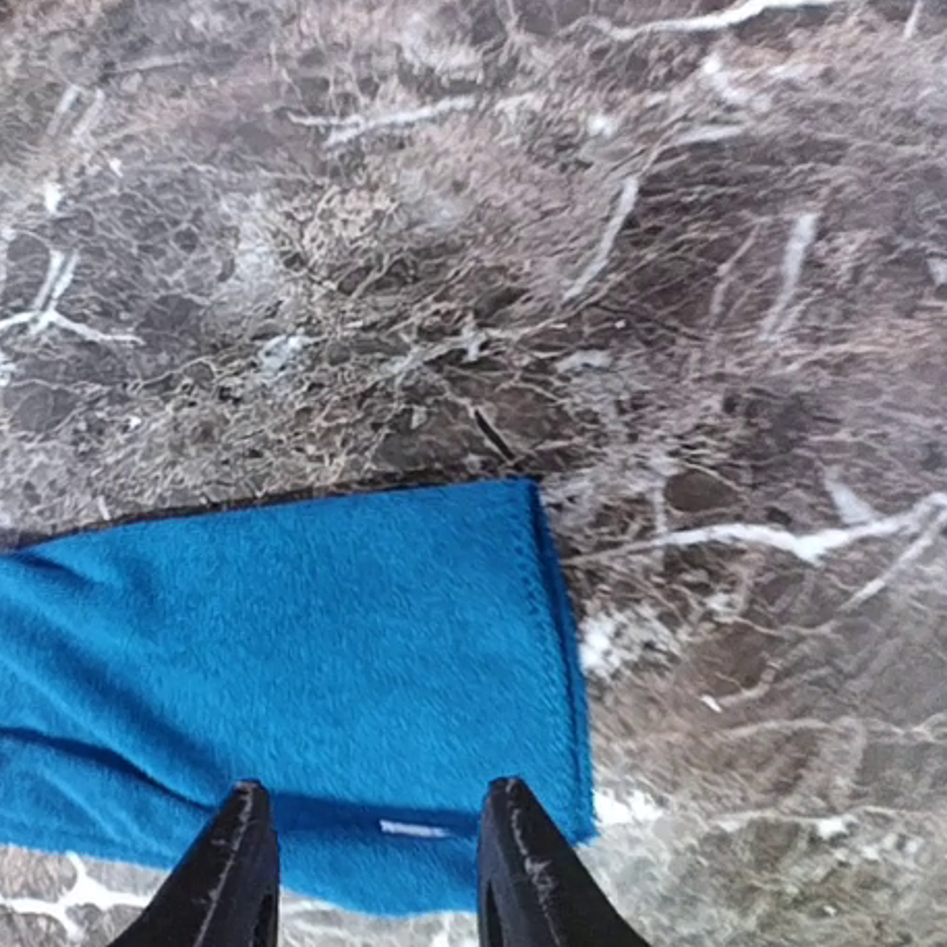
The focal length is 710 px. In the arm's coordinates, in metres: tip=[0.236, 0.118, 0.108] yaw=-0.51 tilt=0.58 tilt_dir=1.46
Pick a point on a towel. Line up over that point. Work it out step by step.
Towel: at (363, 655)
Where the gripper would land: (466, 673)
Gap right in the image ≈ -0.028 m
Gap up in the image ≈ 0.004 m
Image right, in the arm's axes = (cos(yaw), sin(yaw)) = (cos(-0.51), sin(-0.51)) = (0.873, -0.488)
Image up, in the arm's axes = (-sin(yaw), cos(yaw)) = (0.488, 0.873)
Move = gap right × image right + gap up × image up = -0.028 × (0.873, -0.488) + 0.004 × (0.488, 0.873) = (-0.022, 0.017) m
Target = tip + move = (0.236, 0.118) + (-0.022, 0.017) = (0.214, 0.135) m
Distance to move = √((-0.022)² + 0.017²) = 0.028 m
Lined up already (within 0.02 m)? 0.028 ≥ 0.02, so no
